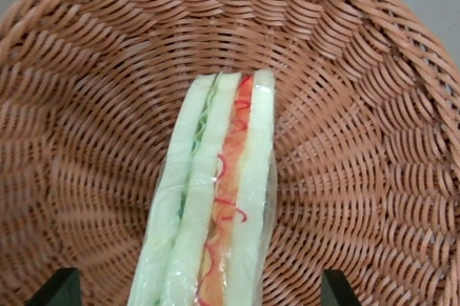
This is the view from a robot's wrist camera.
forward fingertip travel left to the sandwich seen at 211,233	0.9 cm.
